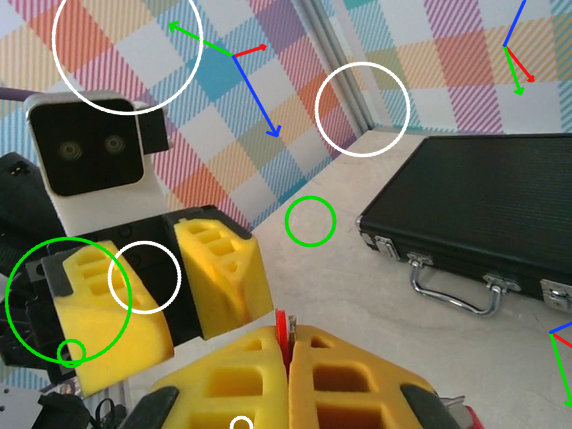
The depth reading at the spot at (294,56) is 76.2 centimeters.
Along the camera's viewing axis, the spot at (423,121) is 72.7 centimeters out.
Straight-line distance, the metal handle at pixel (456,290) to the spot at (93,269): 39.6 centimeters.
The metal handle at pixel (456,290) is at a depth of 40.6 centimeters.
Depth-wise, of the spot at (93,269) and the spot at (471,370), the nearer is the spot at (93,269).
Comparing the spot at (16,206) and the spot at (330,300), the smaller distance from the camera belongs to the spot at (16,206).
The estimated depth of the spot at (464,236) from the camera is 37.7 centimeters.
